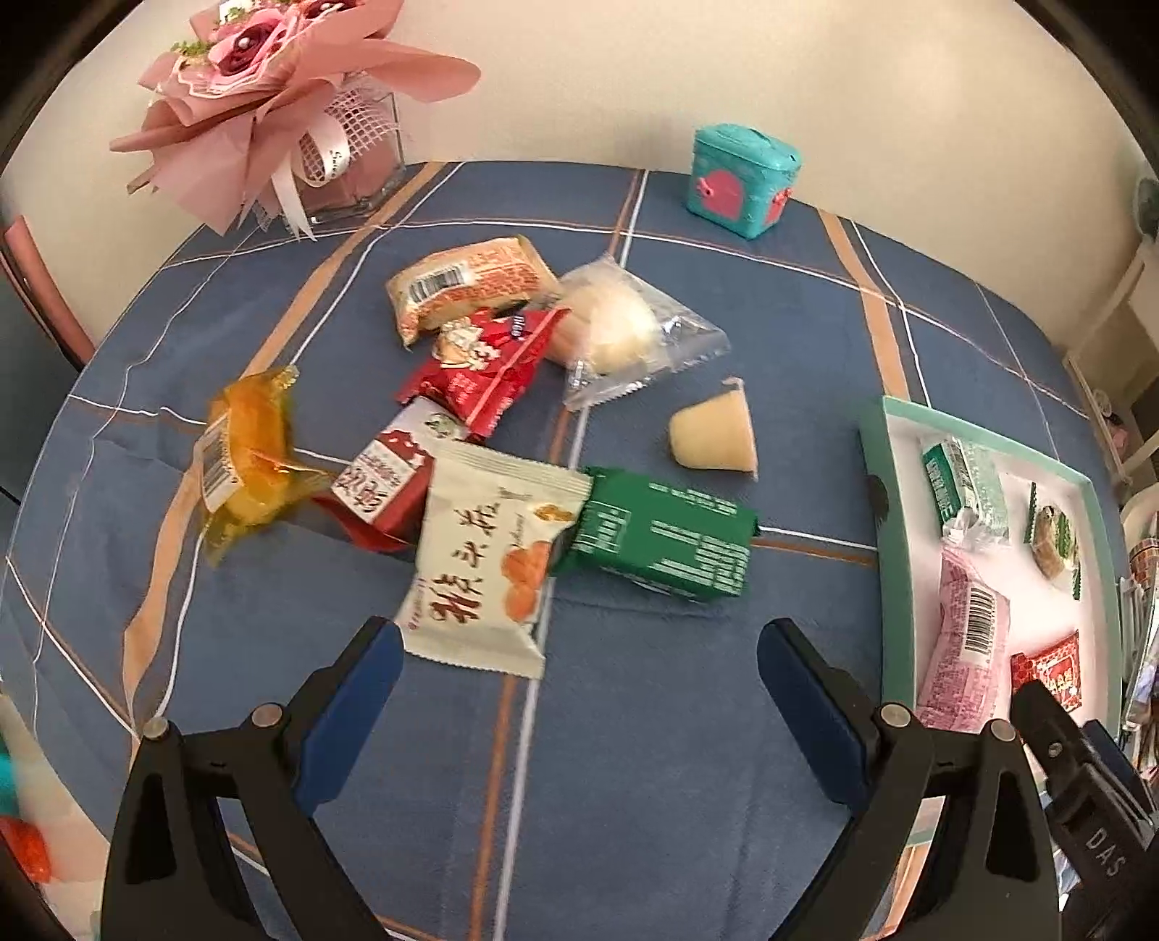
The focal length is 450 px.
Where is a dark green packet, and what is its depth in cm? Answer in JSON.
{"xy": [674, 541], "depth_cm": 16.5}
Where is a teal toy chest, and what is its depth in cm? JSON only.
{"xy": [742, 181], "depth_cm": 26.3}
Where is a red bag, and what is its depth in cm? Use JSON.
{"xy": [484, 357], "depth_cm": 19.0}
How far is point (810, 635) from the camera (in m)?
0.17
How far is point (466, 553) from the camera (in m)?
0.16
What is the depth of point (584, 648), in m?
0.17
